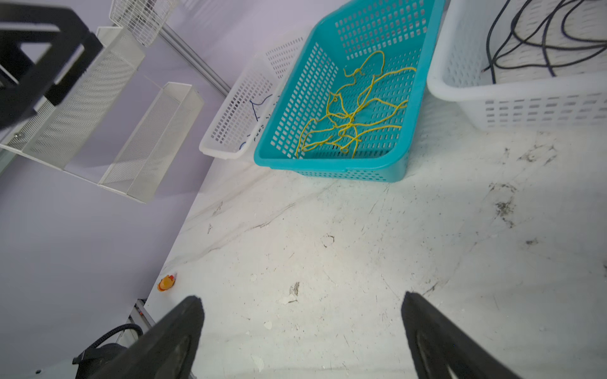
The distance between the lens and pixel (x=212, y=207) is 61.2 cm.
The distance between the lens and pixel (x=515, y=255) is 20.6 cm.
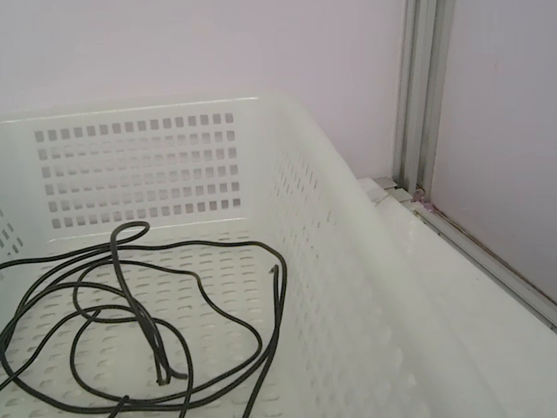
The distance between the lens and pixel (x=316, y=75) is 44.0 cm.
The distance between the lens and pixel (x=428, y=414) is 13.9 cm.
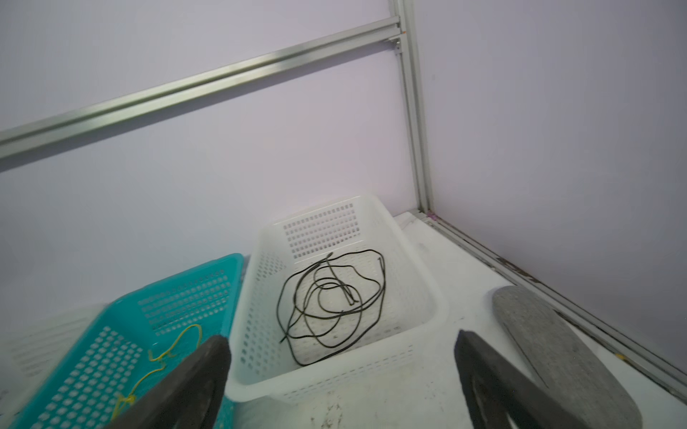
The distance between the lens and pixel (x=282, y=414) is 31.1 cm.
The distance between the lens and pixel (x=80, y=174) is 41.1 cm.
